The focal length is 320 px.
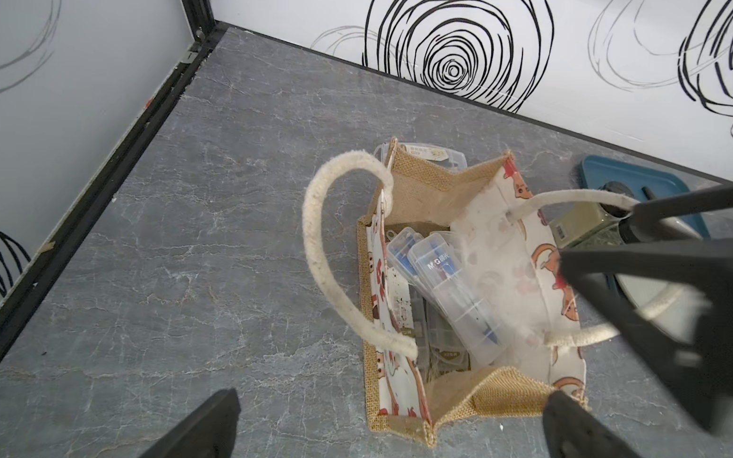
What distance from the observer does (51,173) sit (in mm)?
380

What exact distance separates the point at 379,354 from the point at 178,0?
574 mm

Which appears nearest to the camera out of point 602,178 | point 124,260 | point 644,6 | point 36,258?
point 124,260

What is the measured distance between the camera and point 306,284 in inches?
14.47

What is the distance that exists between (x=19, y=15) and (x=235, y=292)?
0.311m

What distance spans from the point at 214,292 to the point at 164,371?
7.6cm

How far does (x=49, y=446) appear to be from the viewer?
28.1cm

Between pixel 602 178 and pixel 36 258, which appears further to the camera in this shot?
pixel 602 178

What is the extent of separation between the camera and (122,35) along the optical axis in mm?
425

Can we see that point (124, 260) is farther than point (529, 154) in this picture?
No

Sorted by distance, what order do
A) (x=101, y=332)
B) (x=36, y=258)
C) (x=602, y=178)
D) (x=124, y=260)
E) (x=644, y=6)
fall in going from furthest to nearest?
(x=602, y=178)
(x=644, y=6)
(x=36, y=258)
(x=124, y=260)
(x=101, y=332)

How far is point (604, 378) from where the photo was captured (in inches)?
14.53

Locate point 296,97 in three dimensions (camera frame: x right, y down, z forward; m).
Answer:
(-0.104, -0.187, 0.485)

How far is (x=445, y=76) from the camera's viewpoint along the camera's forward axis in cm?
56.1

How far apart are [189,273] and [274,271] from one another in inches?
3.37

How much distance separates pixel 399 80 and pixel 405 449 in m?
0.532

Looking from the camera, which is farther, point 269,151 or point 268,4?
point 268,4

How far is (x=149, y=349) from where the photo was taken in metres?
0.320

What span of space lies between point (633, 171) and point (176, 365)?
720 mm

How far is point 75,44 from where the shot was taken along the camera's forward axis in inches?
14.62

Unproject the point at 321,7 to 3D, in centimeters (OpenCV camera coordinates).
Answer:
(-7.2, -33.9, 51.6)

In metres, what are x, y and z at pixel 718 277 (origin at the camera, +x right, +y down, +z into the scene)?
(0.113, 0.015, 0.093)

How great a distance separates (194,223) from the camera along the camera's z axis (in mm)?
379
